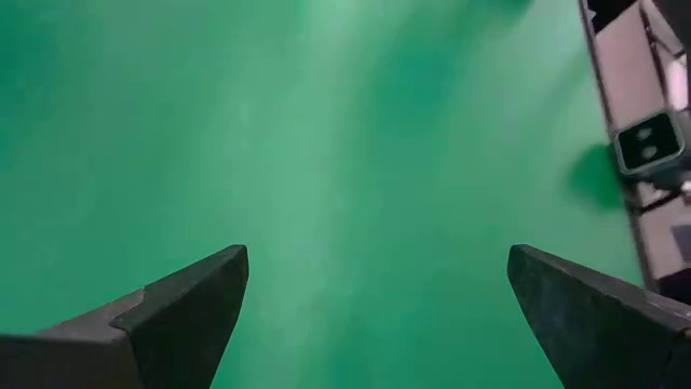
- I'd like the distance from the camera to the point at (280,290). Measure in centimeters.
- It's about 18.6 cm away.
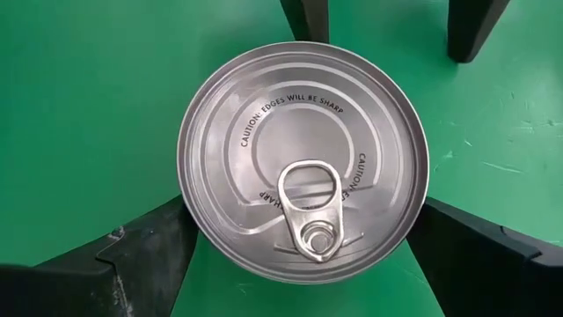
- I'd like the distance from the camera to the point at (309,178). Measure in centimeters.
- It's about 9.7 cm away.
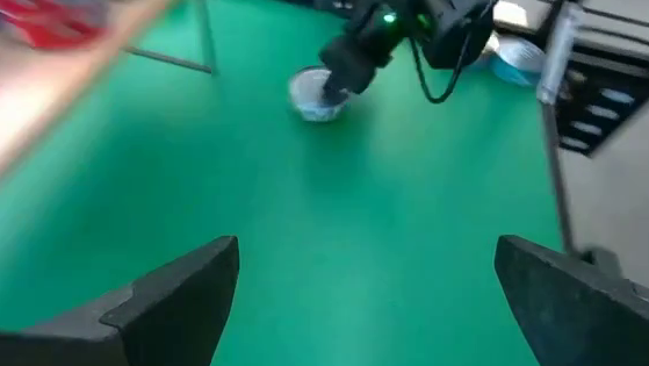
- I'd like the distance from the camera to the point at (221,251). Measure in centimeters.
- It's about 9.3 cm away.
